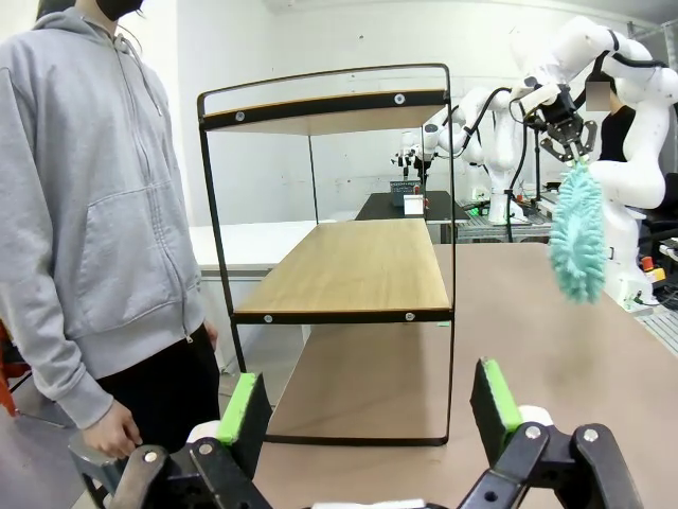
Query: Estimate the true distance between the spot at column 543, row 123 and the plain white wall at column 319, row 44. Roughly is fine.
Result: It's about 314 cm.
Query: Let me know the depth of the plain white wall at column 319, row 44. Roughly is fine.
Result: About 319 cm from the camera.
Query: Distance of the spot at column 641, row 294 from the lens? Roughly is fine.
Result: Roughly 81 cm.
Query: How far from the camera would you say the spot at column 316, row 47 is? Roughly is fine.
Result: The depth is 321 cm.
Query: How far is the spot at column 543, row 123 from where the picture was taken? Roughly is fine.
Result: 65 cm or so.
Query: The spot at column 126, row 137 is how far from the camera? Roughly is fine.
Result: The camera is 51 cm from the spot at column 126, row 137.
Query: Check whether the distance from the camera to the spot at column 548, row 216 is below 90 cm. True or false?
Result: False
